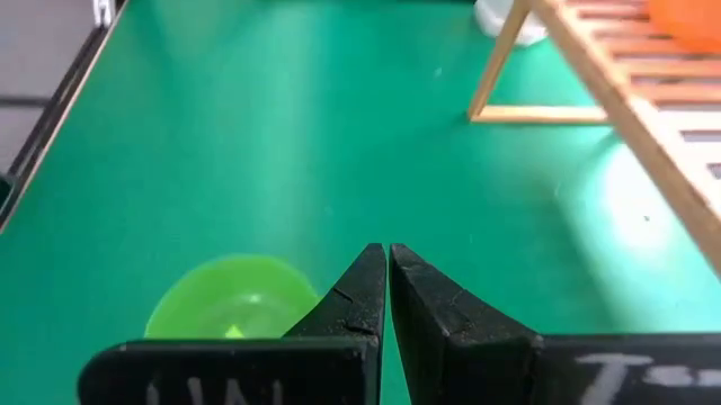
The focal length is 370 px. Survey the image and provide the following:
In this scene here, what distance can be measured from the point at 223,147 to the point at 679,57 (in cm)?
41.1

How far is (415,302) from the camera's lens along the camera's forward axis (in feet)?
0.25

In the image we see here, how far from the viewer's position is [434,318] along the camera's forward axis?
67 mm

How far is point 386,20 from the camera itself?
593mm

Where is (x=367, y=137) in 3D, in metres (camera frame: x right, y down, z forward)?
(0.010, -0.076, 0.428)

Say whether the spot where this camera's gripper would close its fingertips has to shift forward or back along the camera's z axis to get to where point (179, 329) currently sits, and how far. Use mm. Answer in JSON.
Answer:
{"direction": "forward", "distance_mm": 157}

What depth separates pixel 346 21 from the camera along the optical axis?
58.1cm

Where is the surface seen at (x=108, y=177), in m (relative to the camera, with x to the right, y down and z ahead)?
(-0.247, -0.025, 0.360)

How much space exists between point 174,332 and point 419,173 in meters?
0.27

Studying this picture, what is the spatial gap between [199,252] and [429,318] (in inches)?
11.71

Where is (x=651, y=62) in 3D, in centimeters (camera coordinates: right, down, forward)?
(20.8, -10.0, 25.9)

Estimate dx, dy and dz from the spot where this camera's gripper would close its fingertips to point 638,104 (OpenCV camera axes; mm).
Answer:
(166, -81, 121)

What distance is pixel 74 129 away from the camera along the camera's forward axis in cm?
39.3

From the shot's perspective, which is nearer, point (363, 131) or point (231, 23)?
point (363, 131)

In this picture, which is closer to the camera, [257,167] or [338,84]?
[257,167]

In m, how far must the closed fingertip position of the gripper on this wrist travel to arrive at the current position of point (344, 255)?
0.23

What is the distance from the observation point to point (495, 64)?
40.3 cm

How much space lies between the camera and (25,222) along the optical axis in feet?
1.06

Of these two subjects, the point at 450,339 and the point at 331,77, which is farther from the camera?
the point at 331,77

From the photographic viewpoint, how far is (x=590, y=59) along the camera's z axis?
0.26 m

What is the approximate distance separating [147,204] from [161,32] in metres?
0.31

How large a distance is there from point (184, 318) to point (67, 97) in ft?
1.09

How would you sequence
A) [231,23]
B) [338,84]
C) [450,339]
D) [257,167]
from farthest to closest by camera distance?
1. [231,23]
2. [338,84]
3. [257,167]
4. [450,339]

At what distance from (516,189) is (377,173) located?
15.4cm

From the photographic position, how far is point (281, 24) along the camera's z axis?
22.02 inches

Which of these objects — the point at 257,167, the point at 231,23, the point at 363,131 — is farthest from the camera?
the point at 231,23

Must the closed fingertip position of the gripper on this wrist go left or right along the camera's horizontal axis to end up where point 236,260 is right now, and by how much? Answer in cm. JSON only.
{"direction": "left", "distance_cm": 10.3}
